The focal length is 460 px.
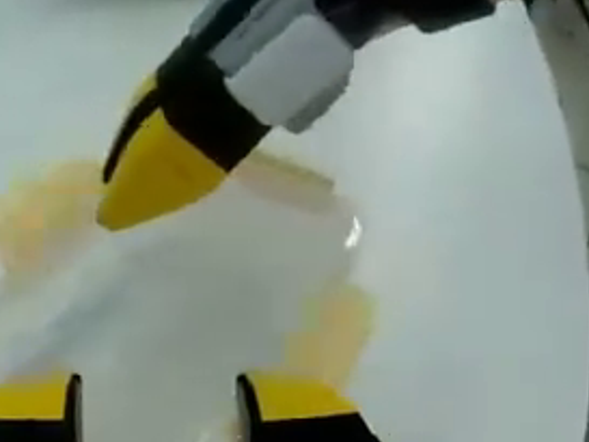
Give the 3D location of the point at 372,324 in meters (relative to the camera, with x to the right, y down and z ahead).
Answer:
(0.044, 0.056, 0.244)

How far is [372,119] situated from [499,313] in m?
0.200

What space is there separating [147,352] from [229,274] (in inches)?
2.55

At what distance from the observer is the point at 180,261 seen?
10.09 inches

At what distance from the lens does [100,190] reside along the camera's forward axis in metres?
0.286

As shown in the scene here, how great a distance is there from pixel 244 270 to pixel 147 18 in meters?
0.401

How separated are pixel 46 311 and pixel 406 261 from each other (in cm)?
21.0

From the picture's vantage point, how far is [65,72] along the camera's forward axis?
1.296ft

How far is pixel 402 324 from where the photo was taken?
245 mm

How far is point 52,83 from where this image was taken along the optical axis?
0.380 metres

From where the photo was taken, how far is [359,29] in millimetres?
126

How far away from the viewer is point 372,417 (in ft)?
0.678

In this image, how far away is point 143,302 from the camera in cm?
23.3

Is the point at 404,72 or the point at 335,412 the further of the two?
the point at 404,72

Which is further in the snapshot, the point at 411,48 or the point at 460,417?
the point at 411,48

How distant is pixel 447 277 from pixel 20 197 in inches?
11.19

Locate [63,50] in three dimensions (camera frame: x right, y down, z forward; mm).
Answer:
(-248, -187, 430)

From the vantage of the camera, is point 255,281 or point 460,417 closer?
point 460,417

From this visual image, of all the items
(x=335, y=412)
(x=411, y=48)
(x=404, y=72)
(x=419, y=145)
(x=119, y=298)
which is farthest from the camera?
(x=411, y=48)

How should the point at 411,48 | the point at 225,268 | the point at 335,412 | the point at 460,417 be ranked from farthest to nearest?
the point at 411,48 → the point at 225,268 → the point at 460,417 → the point at 335,412

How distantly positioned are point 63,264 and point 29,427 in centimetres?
18.8

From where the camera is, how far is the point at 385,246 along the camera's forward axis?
284mm

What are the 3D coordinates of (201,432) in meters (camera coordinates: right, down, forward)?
(-0.036, 0.097, 0.190)
